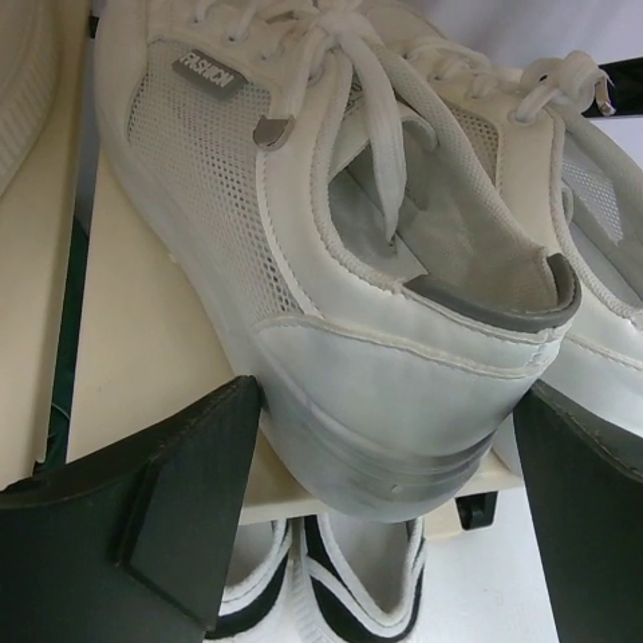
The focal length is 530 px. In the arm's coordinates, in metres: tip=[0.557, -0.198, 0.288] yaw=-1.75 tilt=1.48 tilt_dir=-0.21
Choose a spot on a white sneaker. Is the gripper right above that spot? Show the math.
White sneaker: pixel (393, 320)
Going straight down, the gripper lands at: (287, 522)
Error right in the image ≈ -0.012 m (measured in the arm's xy plane; from this camera angle, the point appears right of the landing spot)
Error up in the image ≈ -0.007 m (measured in the arm's xy plane; from this camera angle, the point appears above the landing spot)
Image right, in the arm's axes = (cos(yaw), sin(yaw)) = (cos(-1.75), sin(-1.75)) = (-0.178, -0.984)
Image up, in the arm's axes = (-sin(yaw), cos(yaw)) = (0.984, -0.178)
Move = error right × image right + error up × image up = -0.012 × (-0.178, -0.984) + (-0.007) × (0.984, -0.178) = (-0.005, 0.013) m
Goal = tip + move = (0.557, -0.198) + (-0.005, 0.013) = (0.552, -0.185) m
Distance to move = √((-0.005)² + 0.013²) = 0.014 m
Lined up (within 0.02 m)? 0.014 < 0.02, so yes
